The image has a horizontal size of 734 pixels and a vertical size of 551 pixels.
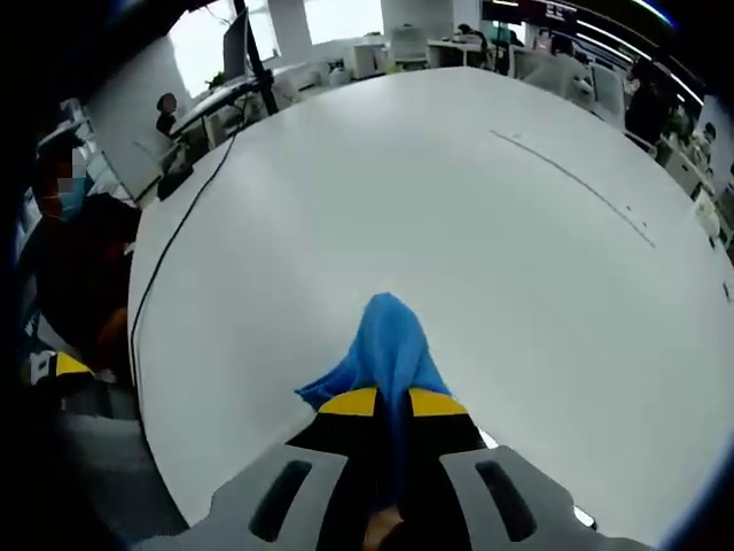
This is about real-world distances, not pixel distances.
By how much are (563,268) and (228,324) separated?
0.895 ft

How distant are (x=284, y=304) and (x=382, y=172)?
0.164 metres

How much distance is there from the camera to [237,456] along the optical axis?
11.0cm

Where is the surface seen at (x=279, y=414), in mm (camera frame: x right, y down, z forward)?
(-64, 84, 126)

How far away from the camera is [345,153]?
26.8 cm

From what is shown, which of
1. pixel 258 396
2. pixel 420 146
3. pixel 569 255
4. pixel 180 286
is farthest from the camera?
pixel 420 146

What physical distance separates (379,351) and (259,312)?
105 mm

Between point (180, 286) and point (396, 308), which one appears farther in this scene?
point (180, 286)

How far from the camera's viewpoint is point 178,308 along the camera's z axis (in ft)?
0.580

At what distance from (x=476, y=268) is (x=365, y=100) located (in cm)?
42.9

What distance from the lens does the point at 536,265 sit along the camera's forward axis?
161mm

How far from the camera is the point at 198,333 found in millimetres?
161

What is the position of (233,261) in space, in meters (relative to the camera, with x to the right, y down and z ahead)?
(-0.137, -0.019, 0.196)

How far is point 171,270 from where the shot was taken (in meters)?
0.206

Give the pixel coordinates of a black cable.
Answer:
[168, 246]

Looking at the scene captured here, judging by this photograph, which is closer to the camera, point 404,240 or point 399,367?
point 399,367

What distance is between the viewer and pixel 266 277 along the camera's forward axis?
0.182 meters

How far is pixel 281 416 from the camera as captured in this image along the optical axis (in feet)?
0.413
